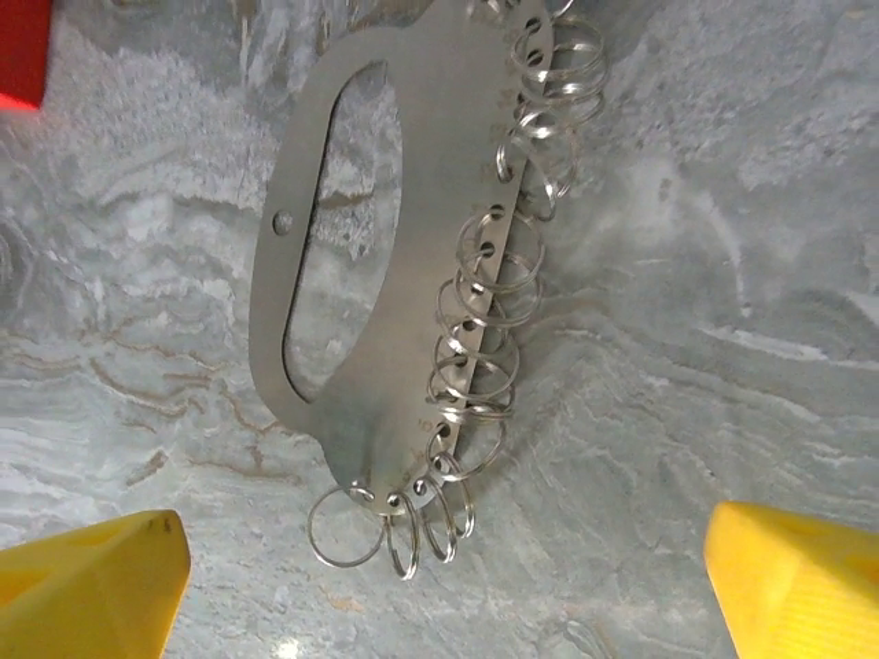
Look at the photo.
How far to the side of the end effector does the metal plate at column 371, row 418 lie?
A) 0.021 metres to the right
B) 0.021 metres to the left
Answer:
B)
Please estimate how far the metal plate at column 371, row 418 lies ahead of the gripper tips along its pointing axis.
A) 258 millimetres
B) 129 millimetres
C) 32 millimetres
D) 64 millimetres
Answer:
D)
